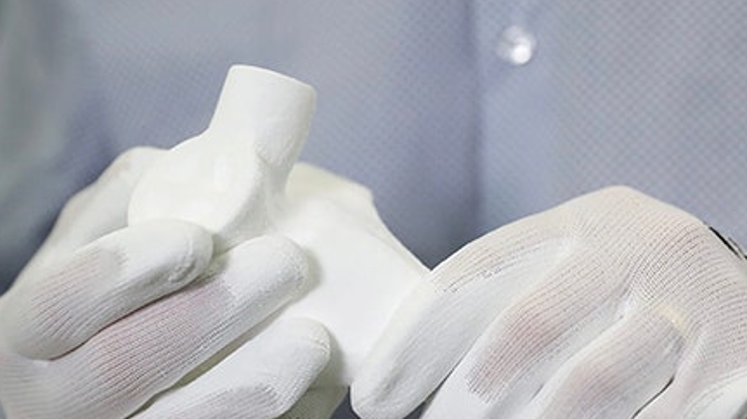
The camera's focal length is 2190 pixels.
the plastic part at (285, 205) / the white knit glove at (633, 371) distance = 0.133 m
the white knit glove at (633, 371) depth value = 0.670 m
